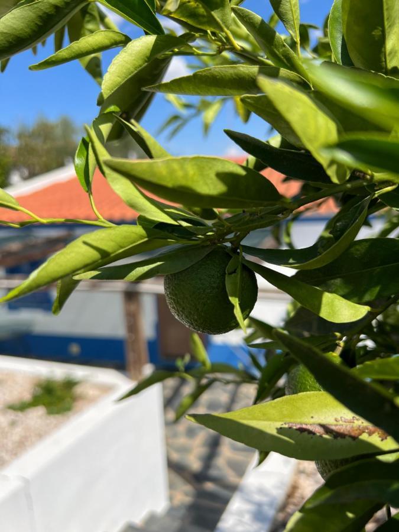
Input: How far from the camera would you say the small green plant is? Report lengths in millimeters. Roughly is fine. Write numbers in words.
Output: three thousand two hundred forty-five millimetres
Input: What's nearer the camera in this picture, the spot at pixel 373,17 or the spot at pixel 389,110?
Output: the spot at pixel 389,110
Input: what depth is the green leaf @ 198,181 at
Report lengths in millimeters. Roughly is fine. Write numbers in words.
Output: four hundred fourteen millimetres
